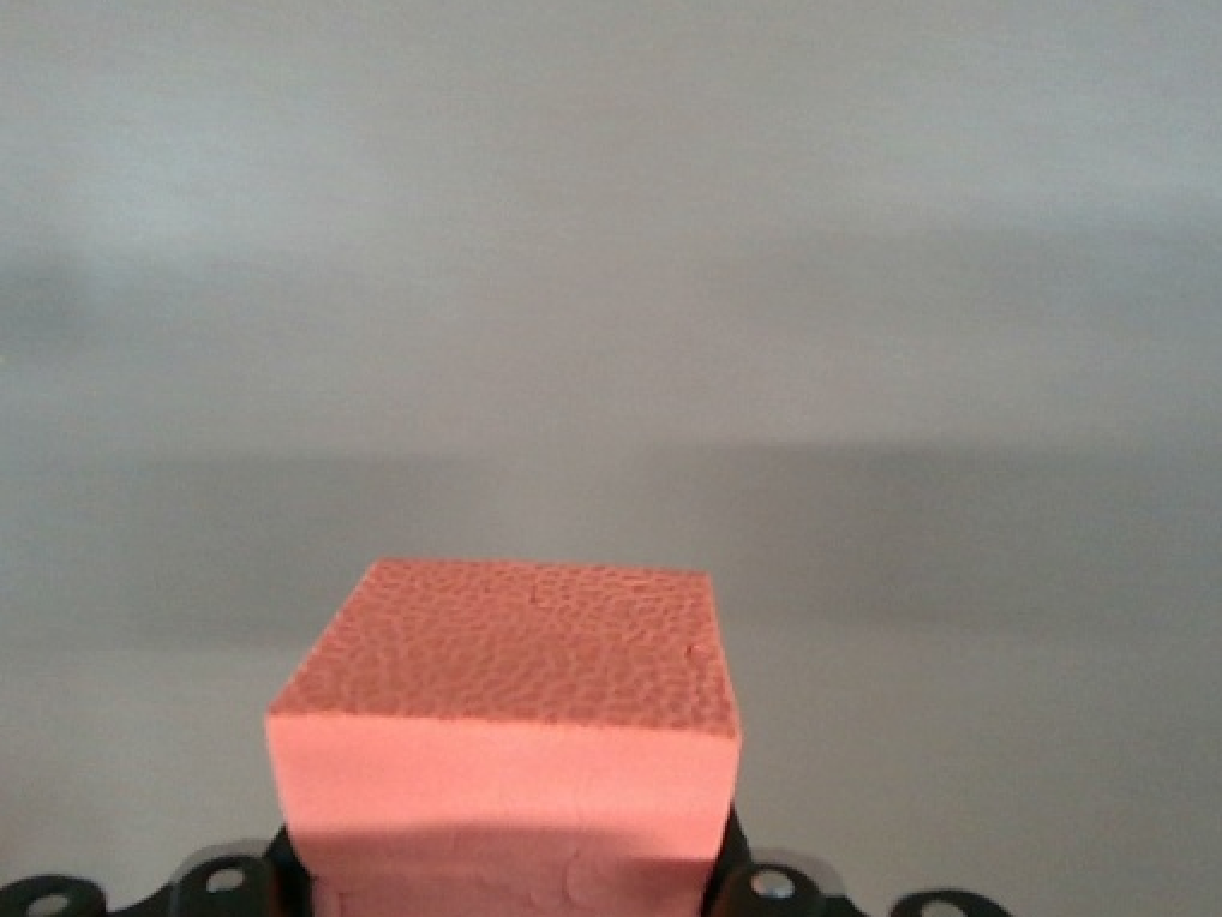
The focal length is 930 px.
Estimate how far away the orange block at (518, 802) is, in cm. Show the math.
Actual size: about 5.7 cm
Edges: (282, 802), (728, 802)
Size in the image = 728 - 282 = 446 px
Depth = focal length * actual size / size in the image = 930 * 5.7 / 446 = 11.9 cm
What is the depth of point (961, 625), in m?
0.33
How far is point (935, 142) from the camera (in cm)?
28.6
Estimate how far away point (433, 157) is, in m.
0.30
